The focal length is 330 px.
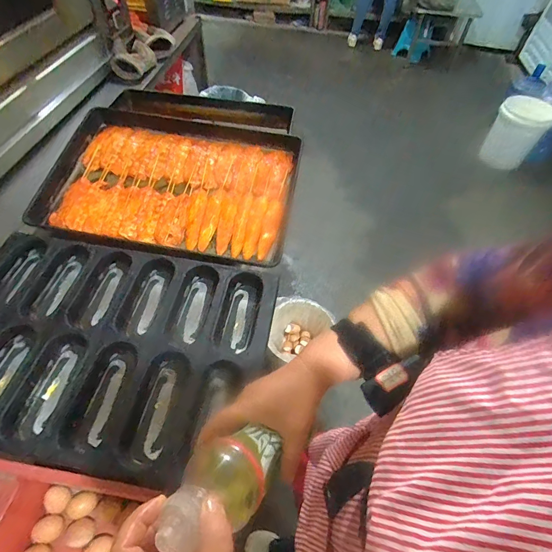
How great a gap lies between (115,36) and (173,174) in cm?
89.8

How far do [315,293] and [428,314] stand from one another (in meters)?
1.287

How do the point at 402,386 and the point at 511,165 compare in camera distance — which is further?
the point at 511,165

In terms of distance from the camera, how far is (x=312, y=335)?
1.336m

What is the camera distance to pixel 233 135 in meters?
0.917

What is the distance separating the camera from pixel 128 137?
92.6 cm

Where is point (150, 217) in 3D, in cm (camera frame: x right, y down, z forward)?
(-30.6, -14.1, 81.2)

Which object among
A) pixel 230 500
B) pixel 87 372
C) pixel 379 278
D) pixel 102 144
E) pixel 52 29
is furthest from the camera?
pixel 379 278

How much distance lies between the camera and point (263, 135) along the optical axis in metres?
0.903

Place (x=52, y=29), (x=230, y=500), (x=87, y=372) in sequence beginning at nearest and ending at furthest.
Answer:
(x=230, y=500), (x=87, y=372), (x=52, y=29)

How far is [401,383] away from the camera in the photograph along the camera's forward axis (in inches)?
13.07

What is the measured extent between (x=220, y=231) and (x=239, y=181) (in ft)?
0.530

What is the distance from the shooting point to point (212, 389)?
602mm

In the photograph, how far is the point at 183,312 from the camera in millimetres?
672

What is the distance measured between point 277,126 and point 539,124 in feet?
6.393

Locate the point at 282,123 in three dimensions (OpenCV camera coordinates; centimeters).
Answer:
(2.2, -51.8, 113.1)

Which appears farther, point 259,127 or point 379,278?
point 379,278

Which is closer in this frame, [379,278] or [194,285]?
[194,285]

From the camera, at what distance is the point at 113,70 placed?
1331mm

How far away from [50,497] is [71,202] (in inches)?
24.97

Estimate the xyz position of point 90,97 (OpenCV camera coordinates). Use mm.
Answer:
(-721, -692, 1295)

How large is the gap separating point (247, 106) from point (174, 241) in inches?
24.00

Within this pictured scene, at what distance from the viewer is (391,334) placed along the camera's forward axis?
349 millimetres
